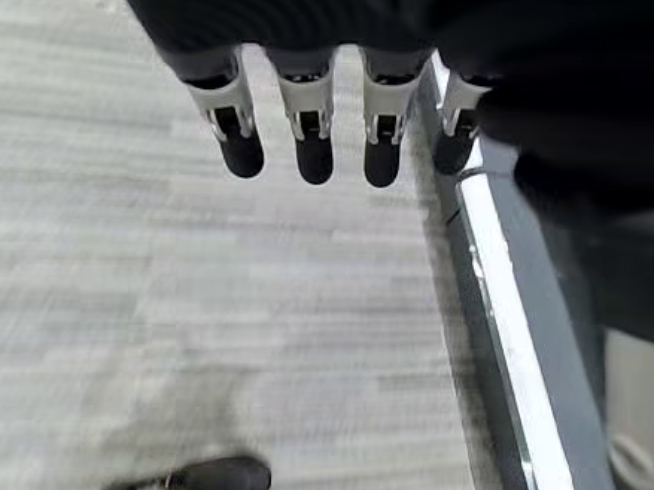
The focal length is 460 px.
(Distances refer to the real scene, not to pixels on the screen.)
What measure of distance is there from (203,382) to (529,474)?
40.9 cm

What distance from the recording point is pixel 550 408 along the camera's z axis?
516 millimetres

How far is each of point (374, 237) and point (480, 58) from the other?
698 mm

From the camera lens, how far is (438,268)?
752 mm

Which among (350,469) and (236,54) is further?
(350,469)

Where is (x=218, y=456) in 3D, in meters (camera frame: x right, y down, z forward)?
(-0.131, 0.258, 0.568)

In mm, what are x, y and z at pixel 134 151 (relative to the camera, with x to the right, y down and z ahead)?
(-283, -138, 745)

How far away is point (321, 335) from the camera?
26.01 inches

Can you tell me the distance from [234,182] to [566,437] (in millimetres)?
584

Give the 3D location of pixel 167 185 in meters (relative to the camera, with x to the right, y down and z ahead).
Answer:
(-0.232, -0.086, 0.727)

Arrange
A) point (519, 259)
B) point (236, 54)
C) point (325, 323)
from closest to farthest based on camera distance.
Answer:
1. point (236, 54)
2. point (519, 259)
3. point (325, 323)

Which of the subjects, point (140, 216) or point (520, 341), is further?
point (140, 216)

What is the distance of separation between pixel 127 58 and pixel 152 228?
324 mm

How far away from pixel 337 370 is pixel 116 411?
273 millimetres

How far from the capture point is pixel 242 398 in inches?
23.75

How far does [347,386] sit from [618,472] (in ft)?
1.83

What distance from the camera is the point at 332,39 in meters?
0.09

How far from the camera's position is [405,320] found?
69.6 centimetres

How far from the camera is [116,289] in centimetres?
64.0

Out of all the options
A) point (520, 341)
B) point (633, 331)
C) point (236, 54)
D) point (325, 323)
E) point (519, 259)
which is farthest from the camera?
point (325, 323)

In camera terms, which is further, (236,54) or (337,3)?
(236,54)

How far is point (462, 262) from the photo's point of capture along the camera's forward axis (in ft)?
2.23

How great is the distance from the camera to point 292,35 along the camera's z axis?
0.09m
